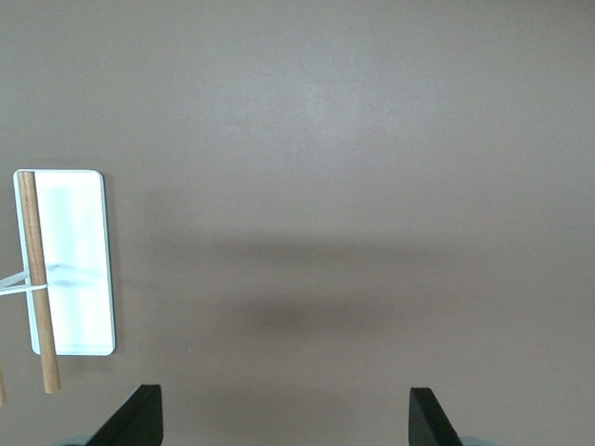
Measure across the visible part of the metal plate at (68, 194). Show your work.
True size ≈ 23.7 cm
Opposite edges: (62, 171), (96, 354)
Apparent size = √((96 - 62)² + (354 - 171)²) = 186 px
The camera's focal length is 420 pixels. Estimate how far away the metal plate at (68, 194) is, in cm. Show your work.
Depth = focal length × true size / apparent size = 420 × 23.7 / 186 = 53.5 cm
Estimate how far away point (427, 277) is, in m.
0.532
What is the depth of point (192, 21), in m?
0.481
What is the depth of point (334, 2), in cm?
47.7
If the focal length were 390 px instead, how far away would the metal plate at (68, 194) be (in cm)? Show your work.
Depth = focal length × true size / apparent size = 390 × 23.7 / 186 = 49.7 cm
